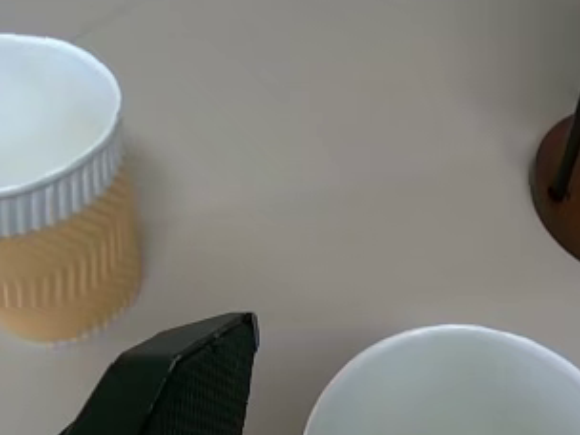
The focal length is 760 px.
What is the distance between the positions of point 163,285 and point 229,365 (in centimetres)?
18.8

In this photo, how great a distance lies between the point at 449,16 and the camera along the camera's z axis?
394mm

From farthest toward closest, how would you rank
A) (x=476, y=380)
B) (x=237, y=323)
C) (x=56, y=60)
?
(x=56, y=60) > (x=476, y=380) > (x=237, y=323)

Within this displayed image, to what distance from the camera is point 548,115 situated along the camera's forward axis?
1.111 feet

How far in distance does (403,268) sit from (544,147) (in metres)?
0.088

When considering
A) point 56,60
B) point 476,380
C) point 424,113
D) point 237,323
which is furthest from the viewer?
point 424,113

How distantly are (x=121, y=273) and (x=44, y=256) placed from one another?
0.117 feet

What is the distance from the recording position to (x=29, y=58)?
25.2cm

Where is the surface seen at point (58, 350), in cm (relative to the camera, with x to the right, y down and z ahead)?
(-7.6, 4.5, 26.2)

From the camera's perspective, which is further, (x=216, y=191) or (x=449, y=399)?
(x=216, y=191)

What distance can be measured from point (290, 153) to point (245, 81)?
0.176ft

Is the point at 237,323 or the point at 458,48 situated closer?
the point at 237,323

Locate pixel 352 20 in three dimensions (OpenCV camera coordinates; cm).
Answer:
(3.3, -10.0, 39.2)

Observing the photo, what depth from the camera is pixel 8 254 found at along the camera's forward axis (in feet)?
0.731

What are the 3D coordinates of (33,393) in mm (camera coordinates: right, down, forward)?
(-81, 57, 251)

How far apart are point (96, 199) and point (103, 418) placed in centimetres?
16.1

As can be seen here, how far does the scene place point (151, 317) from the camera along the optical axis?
270 millimetres

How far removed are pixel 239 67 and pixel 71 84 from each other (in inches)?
5.02

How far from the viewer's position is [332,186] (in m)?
0.310

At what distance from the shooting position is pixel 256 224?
298 millimetres

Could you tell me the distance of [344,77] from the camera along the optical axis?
1.180 ft

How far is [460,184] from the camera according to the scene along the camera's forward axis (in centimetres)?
30.9

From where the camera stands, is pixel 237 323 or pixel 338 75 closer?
pixel 237 323
